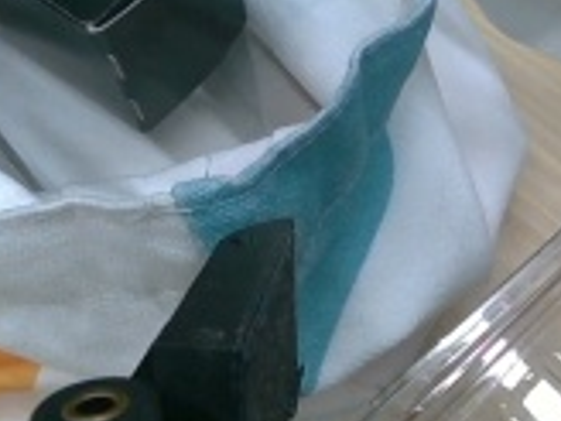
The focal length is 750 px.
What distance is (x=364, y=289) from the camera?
0.159 m

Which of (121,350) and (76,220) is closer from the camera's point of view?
(76,220)

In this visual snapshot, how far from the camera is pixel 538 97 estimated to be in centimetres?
25.3

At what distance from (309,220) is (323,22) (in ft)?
0.300

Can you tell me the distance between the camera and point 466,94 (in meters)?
0.215

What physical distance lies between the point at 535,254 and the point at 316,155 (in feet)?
0.357

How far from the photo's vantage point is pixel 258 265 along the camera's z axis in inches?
3.53

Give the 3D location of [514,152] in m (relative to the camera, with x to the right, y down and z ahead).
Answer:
(0.068, -0.017, 0.209)

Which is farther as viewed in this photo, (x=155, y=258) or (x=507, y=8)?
(x=507, y=8)

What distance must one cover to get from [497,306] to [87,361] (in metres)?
0.115

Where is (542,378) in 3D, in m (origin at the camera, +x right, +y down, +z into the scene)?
(0.073, 0.047, 0.199)

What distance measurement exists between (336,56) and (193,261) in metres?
0.096

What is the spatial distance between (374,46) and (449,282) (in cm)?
5.6

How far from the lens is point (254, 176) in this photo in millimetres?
122

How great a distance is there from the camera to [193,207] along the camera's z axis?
4.93 inches

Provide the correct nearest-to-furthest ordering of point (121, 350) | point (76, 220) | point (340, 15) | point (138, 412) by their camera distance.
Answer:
point (138, 412)
point (76, 220)
point (121, 350)
point (340, 15)

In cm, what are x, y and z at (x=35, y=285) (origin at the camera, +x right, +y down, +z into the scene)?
(-4.5, 1.4, 14.6)

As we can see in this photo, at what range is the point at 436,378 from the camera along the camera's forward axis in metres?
0.201

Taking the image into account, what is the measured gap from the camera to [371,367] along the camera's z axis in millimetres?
161

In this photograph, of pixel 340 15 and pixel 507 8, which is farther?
pixel 340 15

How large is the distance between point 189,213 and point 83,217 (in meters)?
0.020

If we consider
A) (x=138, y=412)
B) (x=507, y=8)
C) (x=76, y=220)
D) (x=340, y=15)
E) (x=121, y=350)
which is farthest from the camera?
(x=340, y=15)

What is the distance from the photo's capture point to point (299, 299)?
14.7 centimetres
